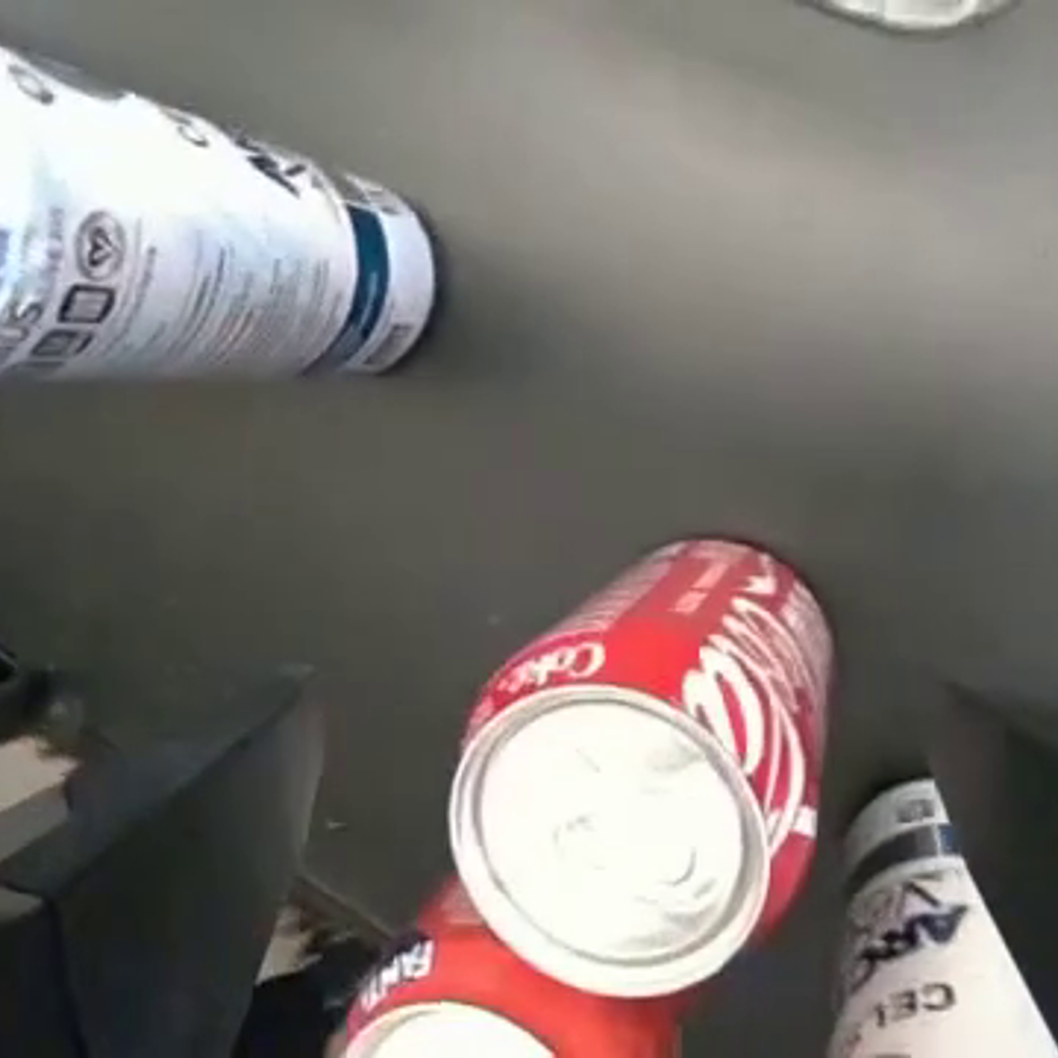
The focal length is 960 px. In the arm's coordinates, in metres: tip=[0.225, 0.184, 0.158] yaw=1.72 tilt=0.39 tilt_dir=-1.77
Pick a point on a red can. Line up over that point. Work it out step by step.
Red can: pixel (653, 777)
Spot straight below the gripper: (795, 477)
Error right in the picture ≈ -0.004 m
Error up in the picture ≈ -0.027 m
Picture right, in the arm's axes = (cos(yaw), sin(yaw)) = (cos(1.72), sin(1.72)) = (-0.149, 0.989)
Picture up, in the arm's axes = (-sin(yaw), cos(yaw)) = (-0.989, -0.149)
Move = error right × picture right + error up × picture up = -0.004 × (-0.149, 0.989) + (-0.027) × (-0.989, -0.149) = (0.027, 0.000) m
Goal = tip + move = (0.225, 0.184) + (0.027, 0.000) = (0.252, 0.184) m
Length of the move = √(0.027² + 0.000²) = 0.027 m
Lined up before the move (within 0.02 m)? 0.027 ≥ 0.02, so no
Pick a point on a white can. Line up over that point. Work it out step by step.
White can: pixel (918, 941)
Spot straight below the gripper: (795, 477)
Error right in the picture ≈ 0.039 m
Error up in the picture ≈ -0.084 m
Picture right, in the arm's axes = (cos(yaw), sin(yaw)) = (cos(1.72), sin(1.72)) = (-0.149, 0.989)
Picture up, in the arm's axes = (-sin(yaw), cos(yaw)) = (-0.989, -0.149)
Move = error right × picture right + error up × picture up = 0.039 × (-0.149, 0.989) + (-0.084) × (-0.989, -0.149) = (0.077, 0.051) m
Goal = tip + move = (0.225, 0.184) + (0.077, 0.051) = (0.302, 0.235) m
Length of the move = √(0.077² + 0.051²) = 0.092 m
Lined up before the move (within 0.02 m)? 0.092 ≥ 0.02, so no
